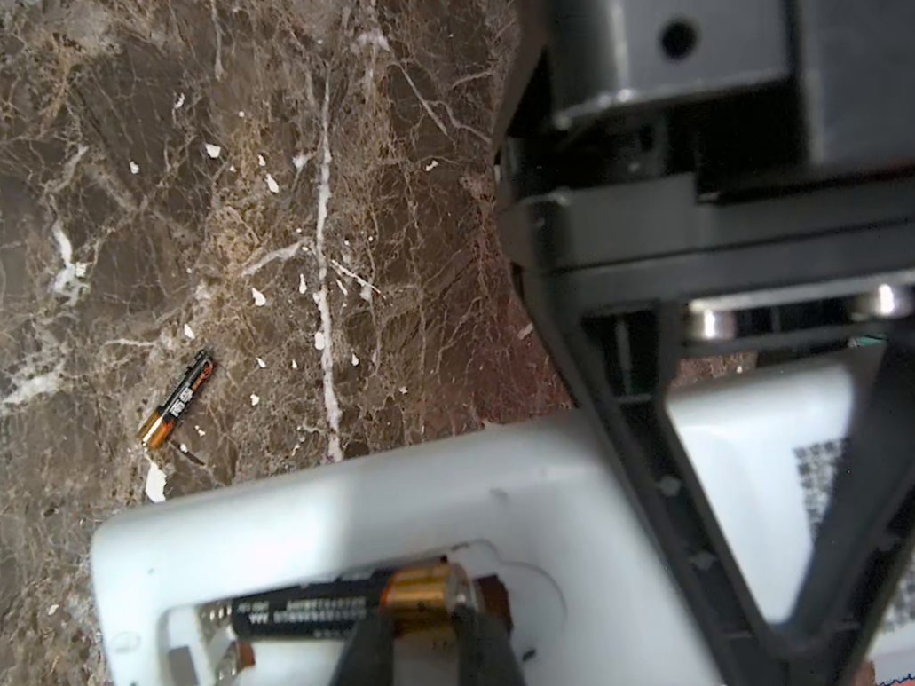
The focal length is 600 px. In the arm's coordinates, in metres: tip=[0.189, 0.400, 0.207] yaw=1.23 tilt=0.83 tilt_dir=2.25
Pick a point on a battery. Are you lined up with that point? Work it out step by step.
Battery: pixel (312, 603)
Going straight down, the gripper lands at: (413, 649)
Offset right in the image ≈ -0.011 m
Offset up in the image ≈ 0.005 m
Image right, in the arm's axes = (cos(yaw), sin(yaw)) = (cos(1.23), sin(1.23)) = (0.334, 0.942)
Image up, in the arm's axes = (-sin(yaw), cos(yaw)) = (-0.942, 0.334)
Move = offset right × image right + offset up × image up = -0.011 × (0.334, 0.942) + 0.005 × (-0.942, 0.334) = (-0.008, -0.009) m
New position = tip + move = (0.189, 0.400) + (-0.008, -0.009) = (0.181, 0.391) m
Distance to move = √((-0.008)² + (-0.009)²) = 0.012 m
Lined up (within 0.02 m)? 0.012 < 0.02, so yes
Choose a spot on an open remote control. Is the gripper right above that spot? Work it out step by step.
Open remote control: pixel (277, 520)
Going straight down, the gripper lands at: (413, 649)
Offset right in the image ≈ -0.017 m
Offset up in the image ≈ 0.017 m
Image right, in the arm's axes = (cos(yaw), sin(yaw)) = (cos(1.23), sin(1.23)) = (0.334, 0.942)
Image up, in the arm's axes = (-sin(yaw), cos(yaw)) = (-0.942, 0.334)
Move = offset right × image right + offset up × image up = -0.017 × (0.334, 0.942) + 0.017 × (-0.942, 0.334) = (-0.022, -0.010) m
New position = tip + move = (0.189, 0.400) + (-0.022, -0.010) = (0.167, 0.390) m
Distance to move = √((-0.022)² + (-0.010)²) = 0.024 m
Lined up (within 0.02 m)? 0.024 ≥ 0.02, so no
